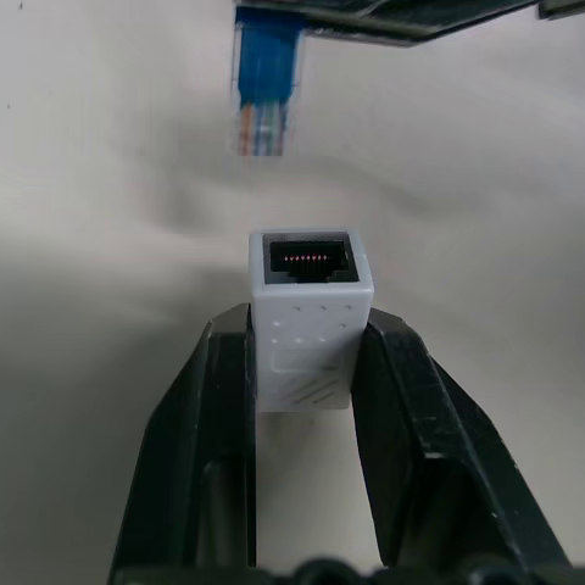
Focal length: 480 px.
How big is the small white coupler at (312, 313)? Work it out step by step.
True size ~ 3.6 cm
Opposite edges: (310, 230), (316, 409)
Apparent size = sqrt((316 - 310)**2 + (409 - 230)**2) = 179 px
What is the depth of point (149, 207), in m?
0.132
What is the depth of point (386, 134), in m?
0.152
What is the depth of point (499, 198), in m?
0.147
